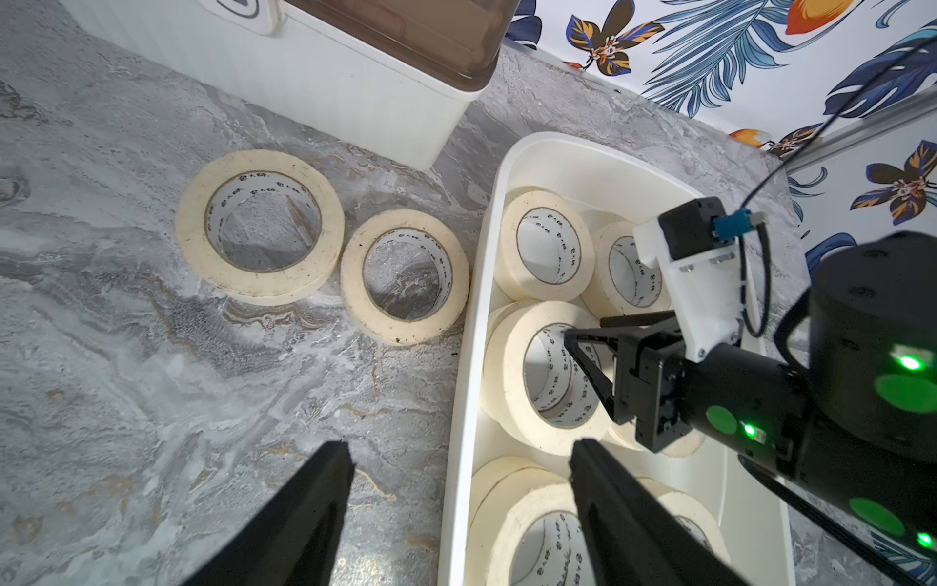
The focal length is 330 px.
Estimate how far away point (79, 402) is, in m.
0.223
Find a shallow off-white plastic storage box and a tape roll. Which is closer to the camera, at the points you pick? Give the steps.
Shallow off-white plastic storage box: pixel (376, 72), depth: about 23.4 cm
Tape roll: pixel (245, 174), depth: about 26.1 cm
Compare the depths: 23.4 < 26.1
Closer to the camera: shallow off-white plastic storage box
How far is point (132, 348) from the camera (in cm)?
23.9
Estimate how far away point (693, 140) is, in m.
0.550
